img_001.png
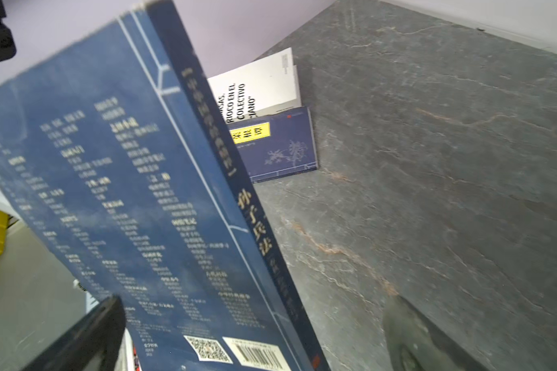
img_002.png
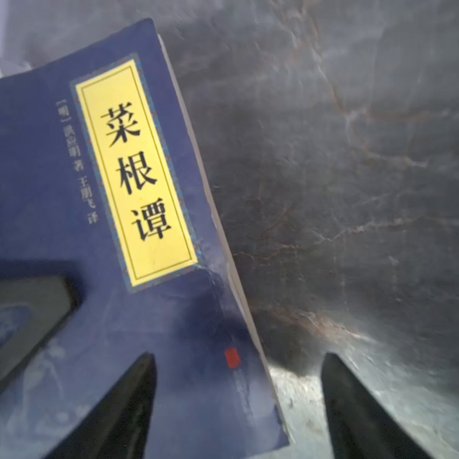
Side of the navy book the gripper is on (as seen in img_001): right
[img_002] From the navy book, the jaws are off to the right as seen in the photo.
